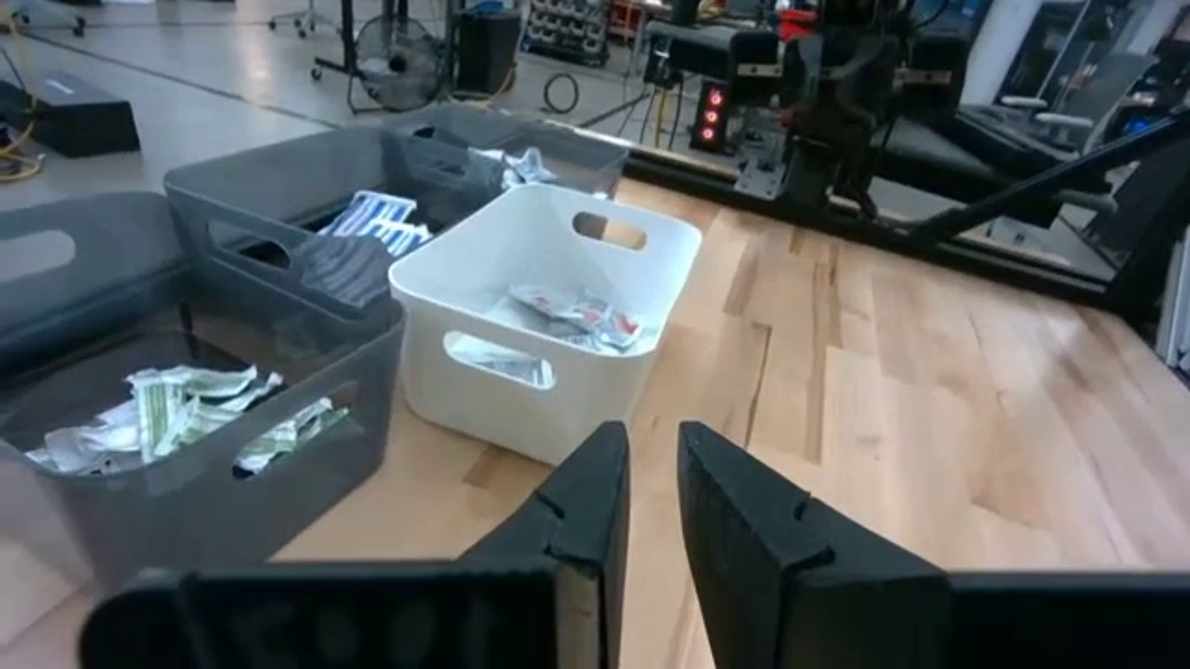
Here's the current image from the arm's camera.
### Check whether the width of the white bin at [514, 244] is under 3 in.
no

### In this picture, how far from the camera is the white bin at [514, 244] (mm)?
About 381 mm.

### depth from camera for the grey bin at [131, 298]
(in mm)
About 316 mm.

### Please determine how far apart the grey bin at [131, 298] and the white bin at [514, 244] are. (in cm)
Around 20.9 cm.

